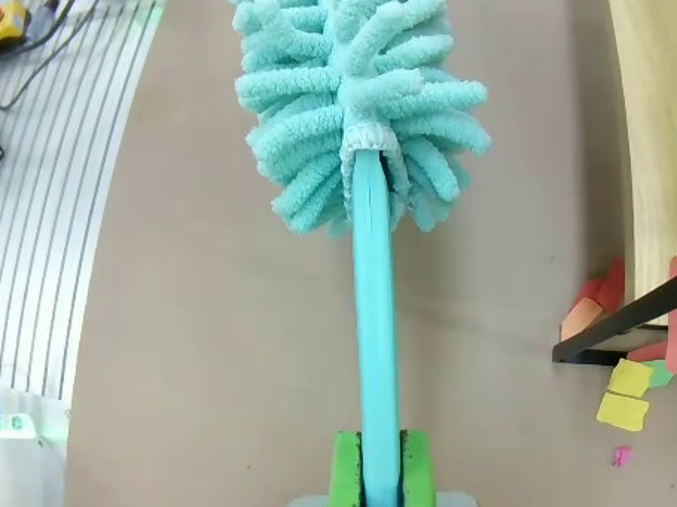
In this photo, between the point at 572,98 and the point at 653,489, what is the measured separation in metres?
0.318

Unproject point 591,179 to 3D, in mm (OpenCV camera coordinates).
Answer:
(199, -62, 390)

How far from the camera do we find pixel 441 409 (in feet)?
1.204

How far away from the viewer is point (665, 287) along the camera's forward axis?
0.165 m

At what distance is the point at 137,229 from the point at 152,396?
0.482ft

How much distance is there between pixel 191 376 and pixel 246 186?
163 mm

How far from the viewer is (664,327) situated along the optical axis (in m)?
0.215

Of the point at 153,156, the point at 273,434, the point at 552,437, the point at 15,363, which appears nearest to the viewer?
the point at 552,437

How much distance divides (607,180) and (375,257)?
336 millimetres

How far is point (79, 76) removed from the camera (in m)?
0.715

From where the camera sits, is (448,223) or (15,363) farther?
(15,363)

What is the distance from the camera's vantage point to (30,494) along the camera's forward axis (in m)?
0.490

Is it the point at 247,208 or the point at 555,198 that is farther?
the point at 247,208

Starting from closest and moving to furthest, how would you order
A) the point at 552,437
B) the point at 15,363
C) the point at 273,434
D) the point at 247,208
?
the point at 552,437 → the point at 273,434 → the point at 247,208 → the point at 15,363

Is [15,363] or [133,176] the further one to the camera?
[15,363]

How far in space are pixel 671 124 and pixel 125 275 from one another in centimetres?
42.2

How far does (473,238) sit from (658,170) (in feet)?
0.597

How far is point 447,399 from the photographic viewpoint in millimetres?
368

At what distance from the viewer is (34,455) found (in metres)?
0.523

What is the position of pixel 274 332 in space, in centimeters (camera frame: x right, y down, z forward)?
(-4.9, 6.0, 40.6)

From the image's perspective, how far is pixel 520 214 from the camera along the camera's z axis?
394mm

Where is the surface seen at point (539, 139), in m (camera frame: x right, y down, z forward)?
(0.161, -0.095, 0.407)

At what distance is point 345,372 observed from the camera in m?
0.387
